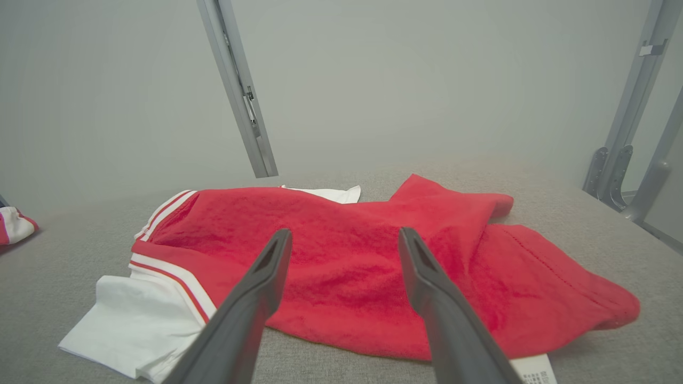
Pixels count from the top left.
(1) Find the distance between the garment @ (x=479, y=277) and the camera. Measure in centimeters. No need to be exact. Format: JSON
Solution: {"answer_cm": 19}
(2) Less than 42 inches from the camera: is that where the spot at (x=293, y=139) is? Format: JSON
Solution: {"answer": true}
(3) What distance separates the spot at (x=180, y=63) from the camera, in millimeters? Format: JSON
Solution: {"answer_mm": 655}
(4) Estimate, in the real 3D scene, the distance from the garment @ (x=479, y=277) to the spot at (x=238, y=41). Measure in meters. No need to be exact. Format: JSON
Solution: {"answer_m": 0.74}
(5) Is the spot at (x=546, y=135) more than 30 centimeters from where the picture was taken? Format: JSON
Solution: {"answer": true}
